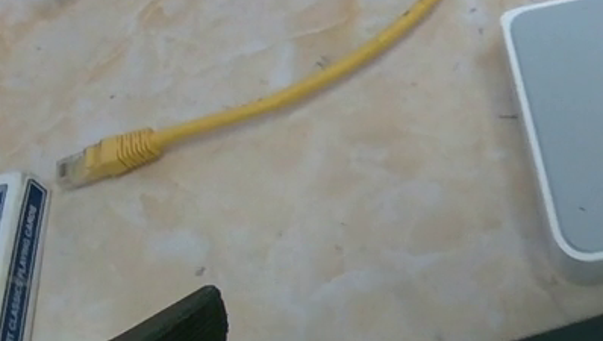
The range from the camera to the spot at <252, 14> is 0.311m.
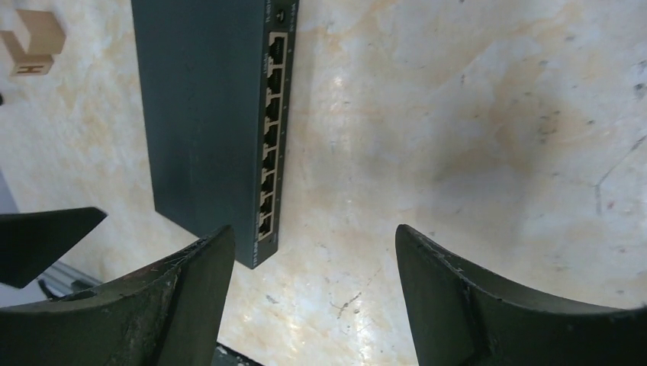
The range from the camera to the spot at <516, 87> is 0.123m.
